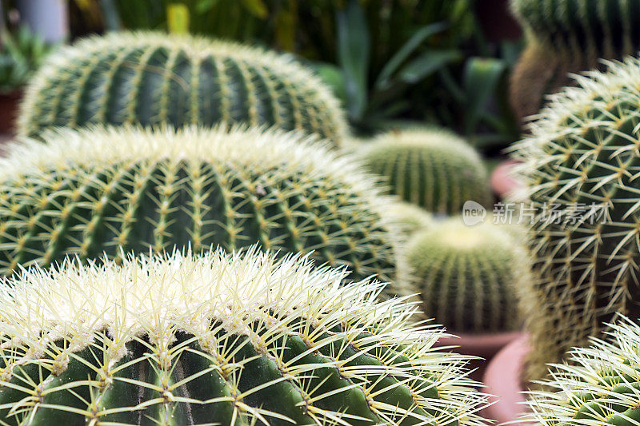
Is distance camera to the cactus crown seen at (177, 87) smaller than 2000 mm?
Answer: Yes.
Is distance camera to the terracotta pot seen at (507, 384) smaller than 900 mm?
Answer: No.
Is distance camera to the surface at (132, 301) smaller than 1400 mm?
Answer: Yes.
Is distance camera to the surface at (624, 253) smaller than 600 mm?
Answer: No.
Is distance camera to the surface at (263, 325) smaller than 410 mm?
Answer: No.
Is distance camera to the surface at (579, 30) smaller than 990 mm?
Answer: No.
